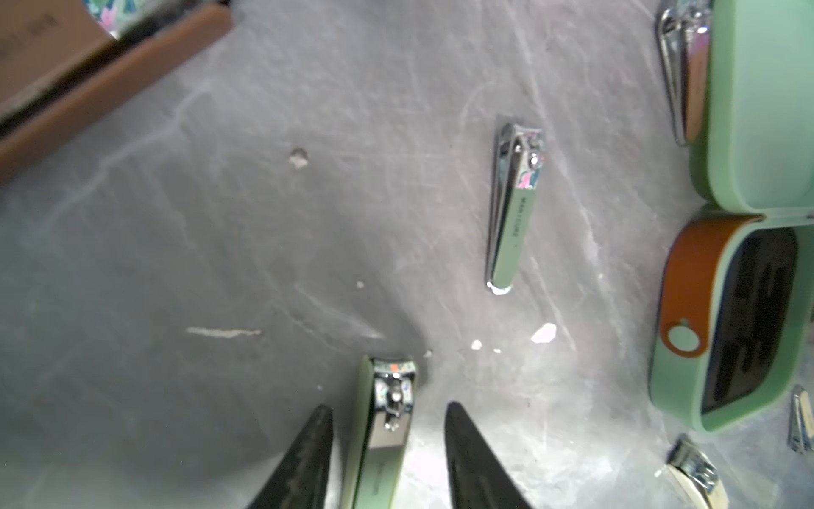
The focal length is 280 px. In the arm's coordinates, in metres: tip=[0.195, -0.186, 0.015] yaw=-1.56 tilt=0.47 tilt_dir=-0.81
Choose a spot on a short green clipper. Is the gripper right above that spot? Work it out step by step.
Short green clipper: at (385, 436)
Spot straight below the gripper: (393, 417)
Error right in the image ≈ -0.003 m
Error up in the image ≈ -0.005 m
Image right, in the arm's axes = (cos(yaw), sin(yaw)) = (cos(-1.56), sin(-1.56)) = (0.011, -1.000)
Image up, in the arm's axes = (-sin(yaw), cos(yaw)) = (1.000, 0.011)
Move = error right × image right + error up × image up = -0.003 × (0.011, -1.000) + (-0.005) × (1.000, 0.011) = (-0.005, 0.003) m
Target = tip + move = (0.195, -0.186) + (-0.005, 0.003) = (0.190, -0.183) m
Distance to move = √((-0.005)² + 0.003²) = 0.006 m
Lined up (within 0.02 m)? 0.006 < 0.02, so yes
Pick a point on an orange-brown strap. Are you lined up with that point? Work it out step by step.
Orange-brown strap: at (691, 282)
Spot straight below the gripper: (393, 417)
Error right in the image ≈ 0.152 m
Error up in the image ≈ 0.031 m
Image right, in the arm's axes = (cos(yaw), sin(yaw)) = (cos(-1.56), sin(-1.56)) = (0.011, -1.000)
Image up, in the arm's axes = (-sin(yaw), cos(yaw)) = (1.000, 0.011)
Move = error right × image right + error up × image up = 0.152 × (0.011, -1.000) + 0.031 × (1.000, 0.011) = (0.033, -0.152) m
Target = tip + move = (0.195, -0.186) + (0.033, -0.152) = (0.228, -0.338) m
Distance to move = √(0.033² + (-0.152)²) = 0.156 m
Lined up (within 0.02 m)? 0.156 ≥ 0.02, so no
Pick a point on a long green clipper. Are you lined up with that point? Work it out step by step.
Long green clipper: at (512, 207)
Spot straight below the gripper: (393, 417)
Error right in the image ≈ 0.048 m
Error up in the image ≈ 0.064 m
Image right, in the arm's axes = (cos(yaw), sin(yaw)) = (cos(-1.56), sin(-1.56)) = (0.011, -1.000)
Image up, in the arm's axes = (-sin(yaw), cos(yaw)) = (1.000, 0.011)
Move = error right × image right + error up × image up = 0.048 × (0.011, -1.000) + 0.064 × (1.000, 0.011) = (0.065, -0.047) m
Target = tip + move = (0.195, -0.186) + (0.065, -0.047) = (0.260, -0.233) m
Distance to move = √(0.065² + (-0.047)²) = 0.080 m
Lined up (within 0.02 m)? 0.080 ≥ 0.02, so no
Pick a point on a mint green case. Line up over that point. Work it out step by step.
Mint green case: at (673, 387)
Spot straight below the gripper: (393, 417)
Error right in the image ≈ 0.154 m
Error up in the image ≈ -0.022 m (as if seen from straight overhead; perspective puts the point's pixel above the landing spot)
Image right, in the arm's axes = (cos(yaw), sin(yaw)) = (cos(-1.56), sin(-1.56)) = (0.011, -1.000)
Image up, in the arm's axes = (-sin(yaw), cos(yaw)) = (1.000, 0.011)
Move = error right × image right + error up × image up = 0.154 × (0.011, -1.000) + (-0.022) × (1.000, 0.011) = (-0.020, -0.154) m
Target = tip + move = (0.195, -0.186) + (-0.020, -0.154) = (0.175, -0.340) m
Distance to move = √((-0.020)² + (-0.154)²) = 0.155 m
Already lined up (within 0.02 m)? 0.155 ≥ 0.02, so no
